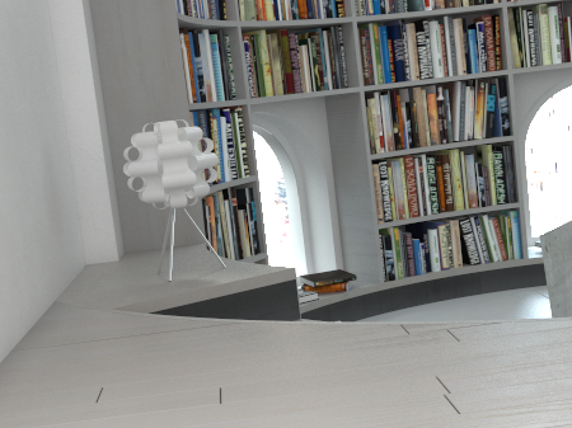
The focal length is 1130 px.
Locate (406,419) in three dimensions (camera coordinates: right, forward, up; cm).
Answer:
(19, 181, -33)

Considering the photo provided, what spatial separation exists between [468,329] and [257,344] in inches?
18.7

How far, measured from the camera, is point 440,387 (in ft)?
6.51

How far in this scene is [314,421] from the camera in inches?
73.5

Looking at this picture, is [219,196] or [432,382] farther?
[219,196]

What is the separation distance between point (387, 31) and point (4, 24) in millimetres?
3508

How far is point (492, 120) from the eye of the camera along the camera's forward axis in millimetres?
6600

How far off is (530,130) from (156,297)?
2912 centimetres

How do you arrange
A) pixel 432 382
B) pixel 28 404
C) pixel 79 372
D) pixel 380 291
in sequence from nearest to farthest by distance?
pixel 432 382 → pixel 28 404 → pixel 79 372 → pixel 380 291

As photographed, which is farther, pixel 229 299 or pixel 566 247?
pixel 566 247

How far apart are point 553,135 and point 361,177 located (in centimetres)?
2626

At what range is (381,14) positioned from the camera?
633 centimetres

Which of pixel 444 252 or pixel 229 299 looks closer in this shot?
pixel 229 299

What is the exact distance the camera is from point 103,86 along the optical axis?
185 inches

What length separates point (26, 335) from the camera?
3.01m

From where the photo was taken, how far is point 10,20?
347 cm

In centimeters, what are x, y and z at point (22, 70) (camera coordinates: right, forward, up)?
(-83, 356, 45)

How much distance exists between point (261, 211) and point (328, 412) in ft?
12.4

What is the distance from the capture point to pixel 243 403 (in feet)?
6.68

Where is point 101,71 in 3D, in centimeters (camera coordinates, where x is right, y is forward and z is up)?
(-76, 468, 58)

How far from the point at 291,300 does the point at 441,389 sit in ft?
5.72

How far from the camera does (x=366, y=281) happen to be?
21.2 ft

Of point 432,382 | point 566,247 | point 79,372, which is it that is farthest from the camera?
point 566,247
